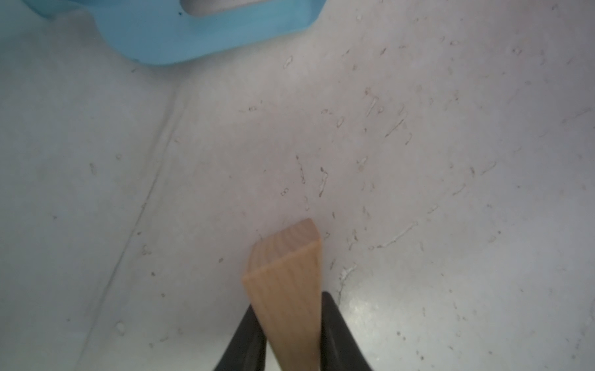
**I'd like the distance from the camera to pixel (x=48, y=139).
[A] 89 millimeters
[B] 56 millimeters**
[A]

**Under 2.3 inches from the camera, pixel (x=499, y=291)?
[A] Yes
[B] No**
[B]

